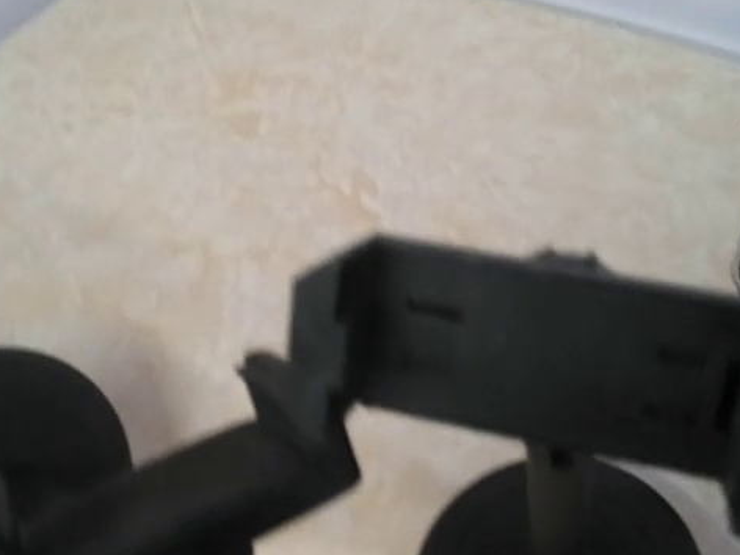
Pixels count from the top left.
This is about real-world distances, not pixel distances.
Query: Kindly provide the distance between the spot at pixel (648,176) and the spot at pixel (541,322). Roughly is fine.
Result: ~34 centimeters
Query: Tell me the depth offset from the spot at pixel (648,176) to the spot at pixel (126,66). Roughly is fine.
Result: ~19 centimeters
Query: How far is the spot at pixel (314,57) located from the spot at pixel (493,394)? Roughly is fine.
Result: ~48 centimeters
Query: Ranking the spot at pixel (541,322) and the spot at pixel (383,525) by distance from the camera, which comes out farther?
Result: The spot at pixel (383,525)
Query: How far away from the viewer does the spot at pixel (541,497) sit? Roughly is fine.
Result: ~20 centimeters
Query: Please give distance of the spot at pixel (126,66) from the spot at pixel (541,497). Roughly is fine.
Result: ~52 centimeters
